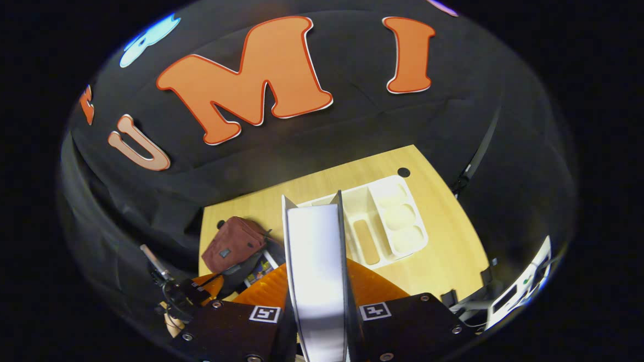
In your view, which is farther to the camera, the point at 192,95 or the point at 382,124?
the point at 382,124

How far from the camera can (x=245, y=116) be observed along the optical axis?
1.221 feet

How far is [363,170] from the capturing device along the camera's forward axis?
704mm

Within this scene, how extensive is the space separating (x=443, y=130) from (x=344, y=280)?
78.7 cm

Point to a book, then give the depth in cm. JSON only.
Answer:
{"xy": [316, 271], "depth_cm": 8.9}

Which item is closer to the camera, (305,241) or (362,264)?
(305,241)

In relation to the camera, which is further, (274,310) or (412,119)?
(412,119)

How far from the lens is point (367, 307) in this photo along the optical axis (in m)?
0.06

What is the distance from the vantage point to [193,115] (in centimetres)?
31.7

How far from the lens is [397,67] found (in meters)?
0.32

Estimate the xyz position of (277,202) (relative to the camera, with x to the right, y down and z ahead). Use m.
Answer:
(-0.183, 0.100, 0.700)

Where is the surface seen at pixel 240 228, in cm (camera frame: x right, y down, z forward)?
(-27.8, 18.5, 53.6)

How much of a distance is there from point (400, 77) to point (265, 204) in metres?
0.71

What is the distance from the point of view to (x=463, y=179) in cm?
85.8

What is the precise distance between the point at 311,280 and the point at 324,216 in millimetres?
44

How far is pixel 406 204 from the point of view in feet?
1.36

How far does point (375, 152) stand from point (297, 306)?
69.2 centimetres

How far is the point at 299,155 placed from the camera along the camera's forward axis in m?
0.57
